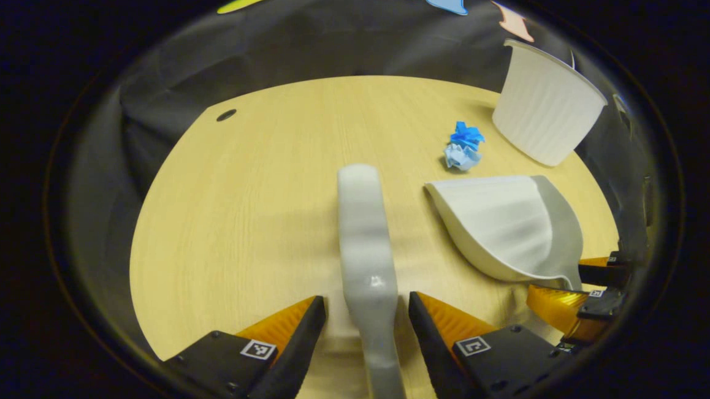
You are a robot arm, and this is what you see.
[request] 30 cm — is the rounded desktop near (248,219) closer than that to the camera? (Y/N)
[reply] Y
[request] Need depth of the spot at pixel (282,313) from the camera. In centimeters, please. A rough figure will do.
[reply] Approximately 10 cm
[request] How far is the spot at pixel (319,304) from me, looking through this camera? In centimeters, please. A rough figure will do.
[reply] Approximately 13 cm
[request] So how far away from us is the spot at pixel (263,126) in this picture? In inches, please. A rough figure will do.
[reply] Approximately 13 in
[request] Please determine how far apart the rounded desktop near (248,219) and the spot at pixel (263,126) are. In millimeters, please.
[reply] Approximately 223 mm
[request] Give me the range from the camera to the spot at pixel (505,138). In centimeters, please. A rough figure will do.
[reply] Approximately 30 cm
